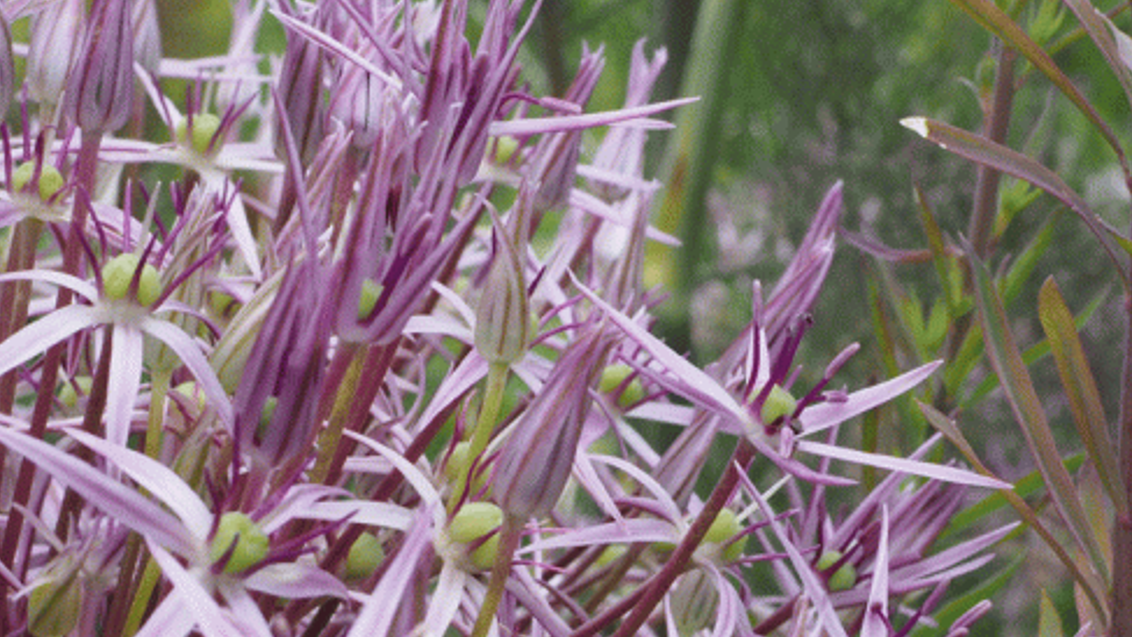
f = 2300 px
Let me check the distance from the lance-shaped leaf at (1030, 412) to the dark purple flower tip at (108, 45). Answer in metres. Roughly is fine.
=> 0.08
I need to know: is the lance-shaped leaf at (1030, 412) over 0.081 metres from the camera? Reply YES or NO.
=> YES
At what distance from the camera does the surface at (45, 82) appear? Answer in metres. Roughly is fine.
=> 0.18
